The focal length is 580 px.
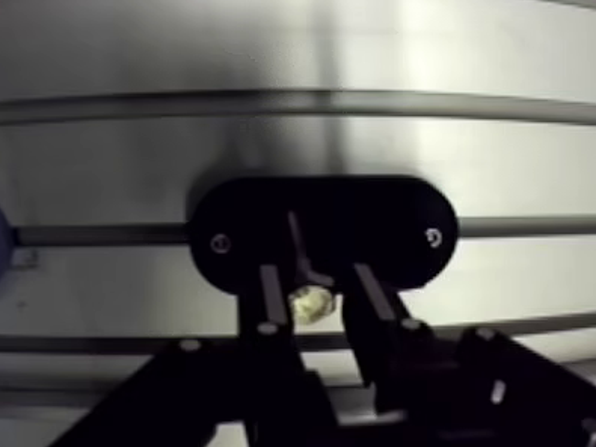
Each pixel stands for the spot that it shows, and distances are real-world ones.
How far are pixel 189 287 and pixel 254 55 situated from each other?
93 millimetres

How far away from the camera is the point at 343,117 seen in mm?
212

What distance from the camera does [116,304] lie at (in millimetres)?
224

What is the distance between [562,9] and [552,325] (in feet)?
0.483

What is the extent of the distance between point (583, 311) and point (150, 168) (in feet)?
0.698

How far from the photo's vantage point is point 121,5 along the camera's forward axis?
187 mm

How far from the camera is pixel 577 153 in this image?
231mm

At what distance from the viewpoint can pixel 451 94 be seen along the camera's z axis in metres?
0.221

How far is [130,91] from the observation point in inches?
7.77

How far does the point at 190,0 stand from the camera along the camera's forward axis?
0.190 metres

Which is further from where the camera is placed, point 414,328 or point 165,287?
point 165,287

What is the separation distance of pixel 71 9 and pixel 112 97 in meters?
0.037

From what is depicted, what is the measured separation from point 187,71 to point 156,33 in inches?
0.70

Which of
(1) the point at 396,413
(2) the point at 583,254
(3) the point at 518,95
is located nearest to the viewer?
(1) the point at 396,413

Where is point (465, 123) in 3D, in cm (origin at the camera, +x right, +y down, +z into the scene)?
(6.6, -3.9, 21.9)

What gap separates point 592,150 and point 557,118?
0.072 ft

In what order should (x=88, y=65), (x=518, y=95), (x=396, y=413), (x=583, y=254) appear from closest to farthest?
(x=396, y=413), (x=88, y=65), (x=518, y=95), (x=583, y=254)

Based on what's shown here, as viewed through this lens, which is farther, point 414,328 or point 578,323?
point 578,323

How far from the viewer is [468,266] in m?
0.240

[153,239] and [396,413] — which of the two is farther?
[153,239]

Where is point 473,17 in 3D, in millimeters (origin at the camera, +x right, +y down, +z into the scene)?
(69, -78, 206)

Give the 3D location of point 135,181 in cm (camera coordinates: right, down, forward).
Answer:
(-6.0, -1.6, 20.9)

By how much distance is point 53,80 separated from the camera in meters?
0.192
